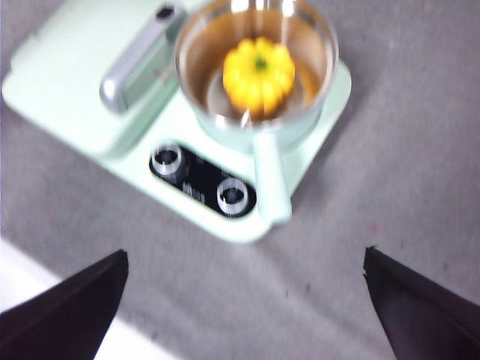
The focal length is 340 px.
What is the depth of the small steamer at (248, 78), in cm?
35.4
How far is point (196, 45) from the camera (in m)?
0.333
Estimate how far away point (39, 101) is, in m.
0.376
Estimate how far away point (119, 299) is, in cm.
11.7
